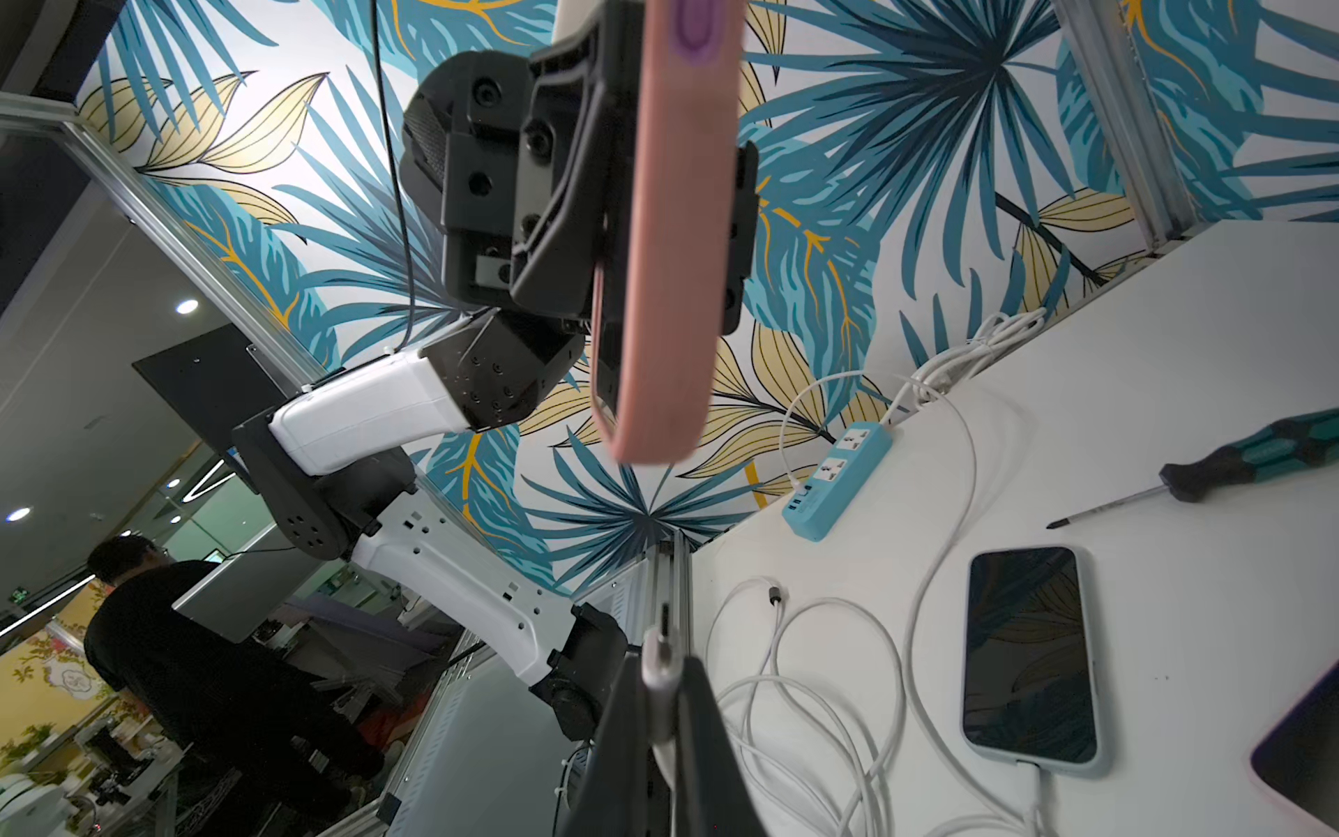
Before I go further, how long is the phone at column 1029, row 684, in inches? Answer in a sentence.
In real life, the phone at column 1029, row 684 is about 6 inches long.
